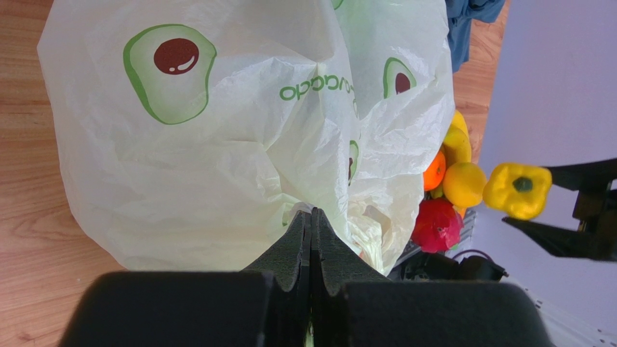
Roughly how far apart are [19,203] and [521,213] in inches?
19.18

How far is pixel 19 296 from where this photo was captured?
209 millimetres

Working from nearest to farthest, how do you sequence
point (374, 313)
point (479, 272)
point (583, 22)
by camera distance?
point (374, 313), point (479, 272), point (583, 22)

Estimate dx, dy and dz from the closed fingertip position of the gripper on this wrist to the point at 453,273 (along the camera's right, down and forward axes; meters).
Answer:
(0.281, 0.176, 0.472)

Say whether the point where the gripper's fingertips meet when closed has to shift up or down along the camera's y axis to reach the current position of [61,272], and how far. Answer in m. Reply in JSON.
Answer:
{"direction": "down", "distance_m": 0.050}

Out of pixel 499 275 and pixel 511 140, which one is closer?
pixel 499 275

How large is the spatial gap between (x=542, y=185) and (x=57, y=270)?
49.1 cm

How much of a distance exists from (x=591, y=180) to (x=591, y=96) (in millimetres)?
452

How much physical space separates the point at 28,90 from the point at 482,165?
91.4cm

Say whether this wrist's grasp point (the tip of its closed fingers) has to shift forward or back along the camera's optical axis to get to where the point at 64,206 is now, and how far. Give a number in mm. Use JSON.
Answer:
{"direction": "forward", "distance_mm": 66}

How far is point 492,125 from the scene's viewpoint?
811 mm

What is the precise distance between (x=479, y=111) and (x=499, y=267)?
14.21 inches

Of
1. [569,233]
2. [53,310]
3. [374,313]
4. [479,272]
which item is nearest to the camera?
[374,313]

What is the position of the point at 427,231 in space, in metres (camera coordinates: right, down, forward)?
(0.185, 0.088, 0.502)

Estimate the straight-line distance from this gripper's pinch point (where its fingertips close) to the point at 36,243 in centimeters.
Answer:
19.7

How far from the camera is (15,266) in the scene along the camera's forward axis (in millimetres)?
204

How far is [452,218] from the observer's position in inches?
19.58

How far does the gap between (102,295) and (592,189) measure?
501 millimetres

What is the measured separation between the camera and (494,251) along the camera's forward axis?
2.886 ft

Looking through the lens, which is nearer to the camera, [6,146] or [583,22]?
[6,146]

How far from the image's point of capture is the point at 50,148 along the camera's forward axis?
203 millimetres

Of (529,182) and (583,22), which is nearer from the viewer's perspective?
(529,182)

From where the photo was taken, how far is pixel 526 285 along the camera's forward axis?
825mm

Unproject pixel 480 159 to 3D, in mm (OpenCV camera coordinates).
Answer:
(456, -47, 846)

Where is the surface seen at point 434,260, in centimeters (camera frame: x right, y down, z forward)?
(25.8, 17.9, 66.0)

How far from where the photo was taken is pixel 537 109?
0.743 meters

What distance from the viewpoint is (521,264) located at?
0.830m
